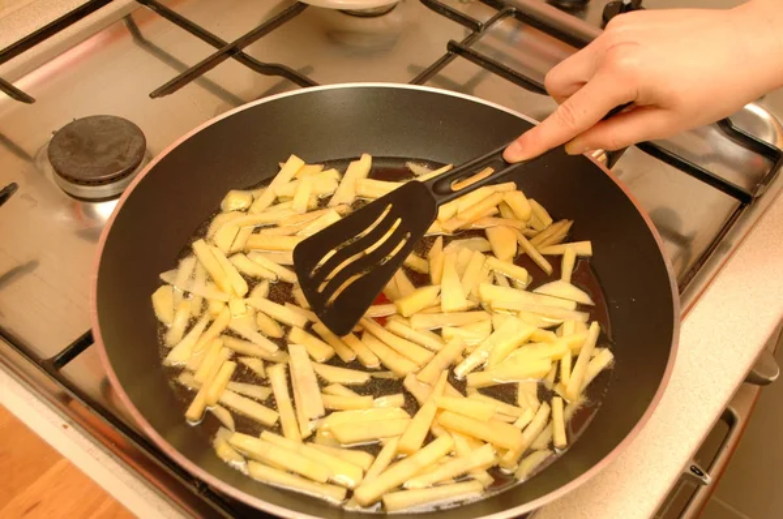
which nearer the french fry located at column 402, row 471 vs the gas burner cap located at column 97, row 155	The french fry.
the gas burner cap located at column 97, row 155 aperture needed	56 millimeters.
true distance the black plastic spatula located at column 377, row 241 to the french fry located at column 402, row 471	128 millimeters.
